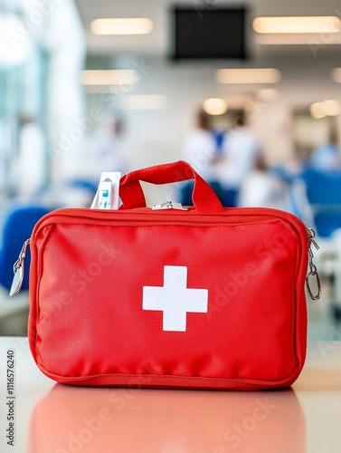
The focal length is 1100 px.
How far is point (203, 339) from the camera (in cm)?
92.3
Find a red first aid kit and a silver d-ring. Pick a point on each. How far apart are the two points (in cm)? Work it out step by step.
Red first aid kit: pixel (170, 292), depth ≈ 91.4 cm
Silver d-ring: pixel (317, 284), depth ≈ 98.3 cm
Offset across the image ≈ 13.2 cm
Depth offset = 98.3 − 91.4 = 6.9 cm
Distance = √(offset across the image² + depth offset²) = √(13.2² + 6.9²) = 14.9 cm
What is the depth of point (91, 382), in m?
0.939
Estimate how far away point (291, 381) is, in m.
0.929
